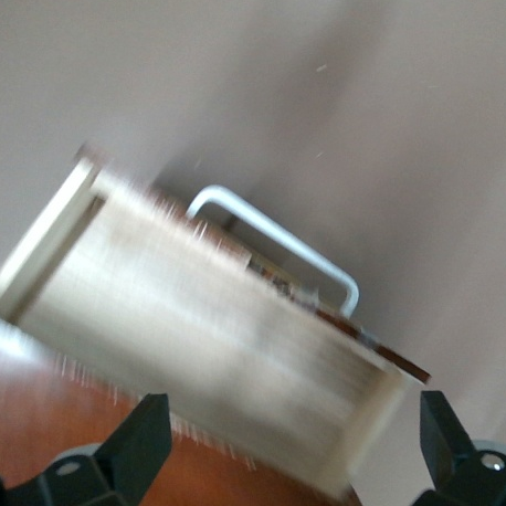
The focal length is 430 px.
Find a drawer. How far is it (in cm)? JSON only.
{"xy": [210, 338], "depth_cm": 37.9}
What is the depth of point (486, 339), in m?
0.59
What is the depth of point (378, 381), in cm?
40.6
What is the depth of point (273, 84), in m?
0.51
